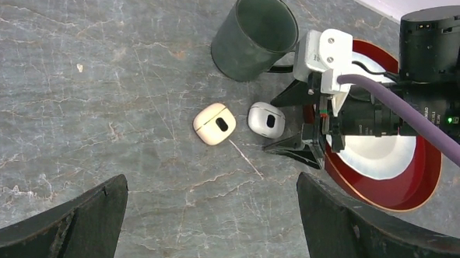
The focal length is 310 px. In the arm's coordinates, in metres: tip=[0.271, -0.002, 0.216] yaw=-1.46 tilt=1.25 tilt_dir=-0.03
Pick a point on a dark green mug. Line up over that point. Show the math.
Dark green mug: pixel (258, 33)
Spot straight below the gripper: (140, 218)
Error right in the picture ≈ 0.141 m
Error up in the picture ≈ 0.259 m
Picture right, in the arm's axes = (cos(yaw), sin(yaw)) = (cos(-1.46), sin(-1.46)) = (0.111, -0.994)
Picture up, in the arm's axes = (-sin(yaw), cos(yaw)) = (0.994, 0.111)
Move = error right × picture right + error up × picture up = 0.141 × (0.111, -0.994) + 0.259 × (0.994, 0.111) = (0.273, -0.111) m
Target = tip + move = (0.271, -0.002) + (0.273, -0.111) = (0.544, -0.113) m
Length of the move = √(0.273² + (-0.111)²) = 0.295 m
Already lined up (within 0.02 m)? 0.295 ≥ 0.02, so no
